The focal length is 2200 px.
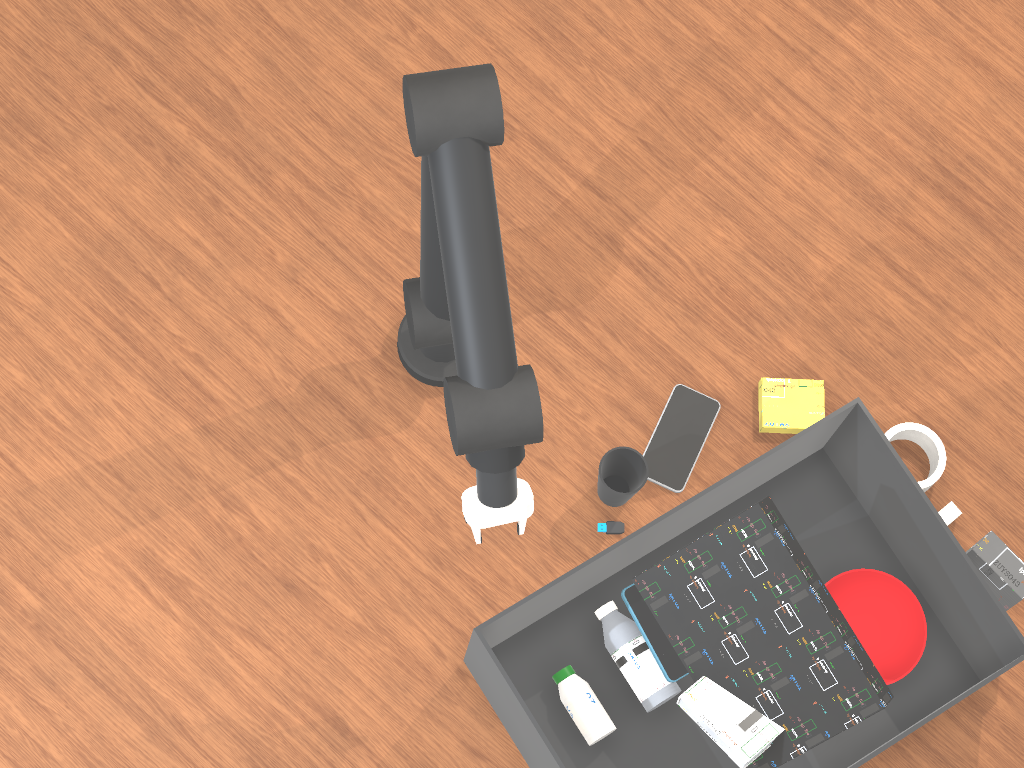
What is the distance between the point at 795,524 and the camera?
307.3cm

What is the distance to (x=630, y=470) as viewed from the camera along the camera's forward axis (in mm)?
3037

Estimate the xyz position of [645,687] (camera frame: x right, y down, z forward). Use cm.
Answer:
(17.8, 40.5, 293.7)

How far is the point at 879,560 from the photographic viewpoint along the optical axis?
3.067 meters

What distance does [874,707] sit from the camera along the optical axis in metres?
2.774

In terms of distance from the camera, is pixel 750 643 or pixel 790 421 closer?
pixel 750 643

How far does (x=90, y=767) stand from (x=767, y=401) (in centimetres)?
105.3

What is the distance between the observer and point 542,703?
116.89 inches

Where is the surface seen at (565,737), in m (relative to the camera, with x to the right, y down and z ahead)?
(0.072, 0.475, 2.958)

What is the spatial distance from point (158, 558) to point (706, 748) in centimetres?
78.6

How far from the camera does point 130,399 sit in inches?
120.30

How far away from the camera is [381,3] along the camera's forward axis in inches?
128.77

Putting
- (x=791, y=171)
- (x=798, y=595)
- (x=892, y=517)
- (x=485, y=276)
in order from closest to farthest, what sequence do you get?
1. (x=485, y=276)
2. (x=798, y=595)
3. (x=892, y=517)
4. (x=791, y=171)

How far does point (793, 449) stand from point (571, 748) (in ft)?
1.640

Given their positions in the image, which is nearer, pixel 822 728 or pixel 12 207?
pixel 822 728

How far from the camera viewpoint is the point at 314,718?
294.2 centimetres

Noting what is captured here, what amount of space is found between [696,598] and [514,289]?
0.565 m
